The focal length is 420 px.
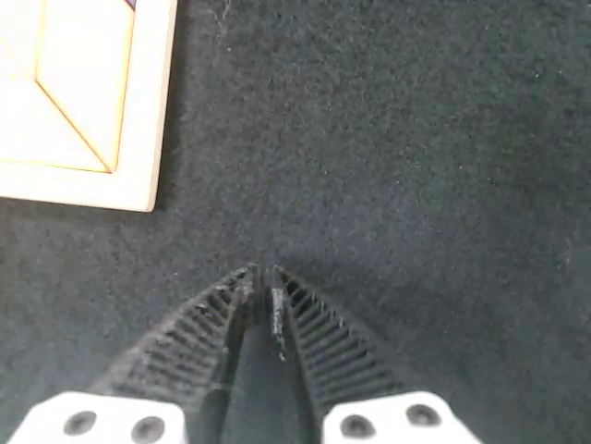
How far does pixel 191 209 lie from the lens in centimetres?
13.3

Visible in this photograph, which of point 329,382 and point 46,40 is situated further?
point 46,40

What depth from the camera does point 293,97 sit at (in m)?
0.14

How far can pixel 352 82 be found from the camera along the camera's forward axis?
140 mm

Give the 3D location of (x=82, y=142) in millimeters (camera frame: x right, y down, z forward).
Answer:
(-63, -22, 127)

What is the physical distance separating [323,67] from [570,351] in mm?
127

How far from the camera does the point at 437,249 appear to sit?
140mm

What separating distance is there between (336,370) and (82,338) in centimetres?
8.4

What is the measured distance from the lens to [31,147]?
0.417 feet

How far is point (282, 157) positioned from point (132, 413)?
3.41 inches

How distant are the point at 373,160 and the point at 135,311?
0.296ft

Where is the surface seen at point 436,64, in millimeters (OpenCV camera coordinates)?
(49, -51, 143)

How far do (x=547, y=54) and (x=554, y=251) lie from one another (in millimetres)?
68

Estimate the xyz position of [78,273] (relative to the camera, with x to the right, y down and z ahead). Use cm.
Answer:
(-6.5, 1.8, 13.0)

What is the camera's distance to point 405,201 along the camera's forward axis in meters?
0.14

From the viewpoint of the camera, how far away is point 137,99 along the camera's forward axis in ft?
0.42

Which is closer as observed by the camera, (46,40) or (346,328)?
(346,328)

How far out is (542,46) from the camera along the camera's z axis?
0.15 metres

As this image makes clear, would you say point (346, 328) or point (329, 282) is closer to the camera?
point (346, 328)

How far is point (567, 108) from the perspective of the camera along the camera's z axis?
14.6cm

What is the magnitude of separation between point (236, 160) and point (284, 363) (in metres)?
0.07
